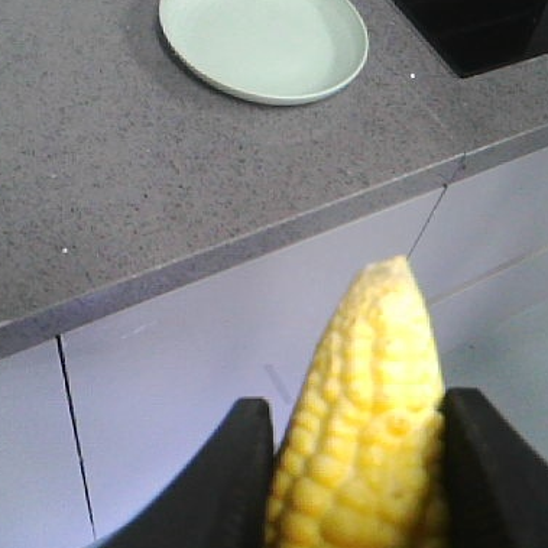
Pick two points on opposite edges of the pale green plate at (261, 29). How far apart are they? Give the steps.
Real size ≈ 19.8 cm
Edges: (159, 4), (366, 56)
Apparent size = sqrt((366 - 159)^2 + (56 - 4)^2) = 213 px
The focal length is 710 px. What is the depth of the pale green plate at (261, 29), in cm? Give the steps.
Distance from the camera = focal length * real size / apparent size = 710 * 19.8 / 213 = 66.0 cm
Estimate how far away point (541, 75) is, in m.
0.79
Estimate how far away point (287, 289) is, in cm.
72.5
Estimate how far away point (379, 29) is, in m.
0.76
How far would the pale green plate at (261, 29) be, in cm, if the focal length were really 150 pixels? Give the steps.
Distance from the camera = focal length * real size / apparent size = 150 * 19.8 / 213 = 13.9 cm
